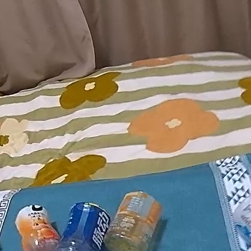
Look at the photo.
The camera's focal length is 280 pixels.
the point at (42, 232) depth: 0.37 m
the point at (231, 40) range from camera: 1.47 m
the point at (0, 172) observed depth: 0.94 m
camera-to-point at (144, 155) distance: 0.84 m
estimated depth of the point at (152, 11): 1.40 m
closer to camera (the point at (198, 94) vs the point at (190, 231)): the point at (190, 231)
the point at (42, 232) to the point at (0, 172) dist: 0.66 m
